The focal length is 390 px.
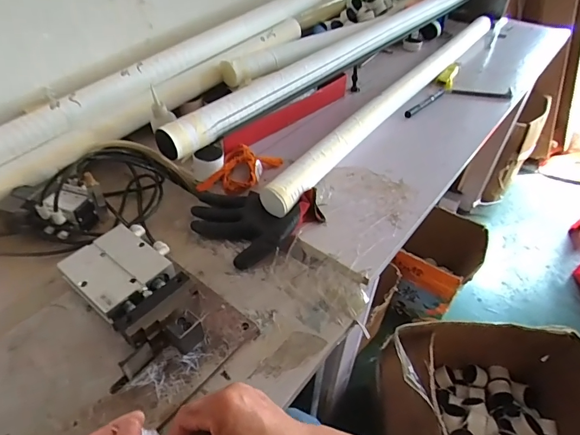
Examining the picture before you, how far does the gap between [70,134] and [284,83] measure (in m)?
0.361

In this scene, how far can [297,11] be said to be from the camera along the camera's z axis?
963 millimetres

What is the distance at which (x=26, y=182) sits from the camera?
23.84 inches

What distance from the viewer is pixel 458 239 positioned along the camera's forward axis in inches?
47.43

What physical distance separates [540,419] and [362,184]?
2.681 feet

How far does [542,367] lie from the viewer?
1.036m

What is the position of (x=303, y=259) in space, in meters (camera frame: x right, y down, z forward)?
(0.019, 0.060, 0.556)

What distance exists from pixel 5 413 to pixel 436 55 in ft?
3.428

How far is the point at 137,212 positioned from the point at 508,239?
150.1cm

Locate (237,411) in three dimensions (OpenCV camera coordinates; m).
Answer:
(-0.044, 0.161, 0.327)

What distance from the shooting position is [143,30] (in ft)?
2.538

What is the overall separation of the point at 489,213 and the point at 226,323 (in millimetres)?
1522

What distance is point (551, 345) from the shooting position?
951 mm

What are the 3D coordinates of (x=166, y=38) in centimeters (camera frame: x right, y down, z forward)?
(-25.4, -36.8, 80.9)

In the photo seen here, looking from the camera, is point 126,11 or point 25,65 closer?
point 25,65

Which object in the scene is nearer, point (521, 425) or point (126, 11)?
point (126, 11)

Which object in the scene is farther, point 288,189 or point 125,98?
point 125,98

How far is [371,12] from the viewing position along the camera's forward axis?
1146mm

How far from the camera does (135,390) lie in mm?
426

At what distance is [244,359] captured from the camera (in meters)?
0.460

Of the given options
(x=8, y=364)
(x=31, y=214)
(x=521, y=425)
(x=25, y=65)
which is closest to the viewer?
(x=8, y=364)

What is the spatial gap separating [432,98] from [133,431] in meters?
0.832

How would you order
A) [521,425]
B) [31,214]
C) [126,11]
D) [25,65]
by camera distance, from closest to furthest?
[31,214] → [25,65] → [126,11] → [521,425]
